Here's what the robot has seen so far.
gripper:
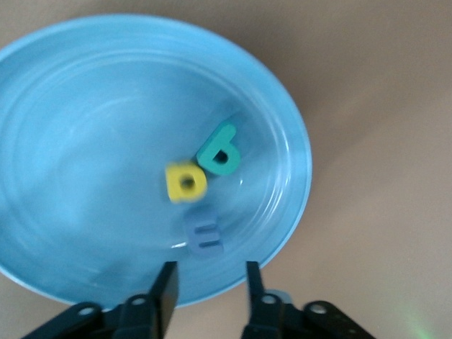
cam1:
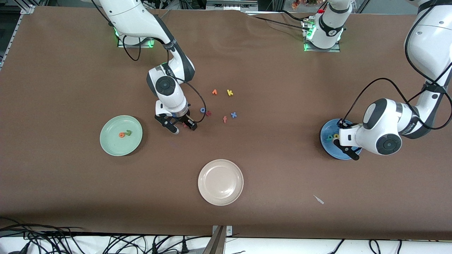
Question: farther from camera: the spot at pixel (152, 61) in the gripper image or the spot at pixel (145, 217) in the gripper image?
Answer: spot at pixel (145, 217) in the gripper image

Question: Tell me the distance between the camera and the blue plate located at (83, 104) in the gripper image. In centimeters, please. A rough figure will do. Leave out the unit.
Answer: 15

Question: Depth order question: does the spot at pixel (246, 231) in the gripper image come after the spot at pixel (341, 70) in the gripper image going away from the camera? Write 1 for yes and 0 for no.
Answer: 1

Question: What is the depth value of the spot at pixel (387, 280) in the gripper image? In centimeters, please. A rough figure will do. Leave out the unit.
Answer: 29

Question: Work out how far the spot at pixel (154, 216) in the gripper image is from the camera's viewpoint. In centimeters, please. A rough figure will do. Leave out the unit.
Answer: 19

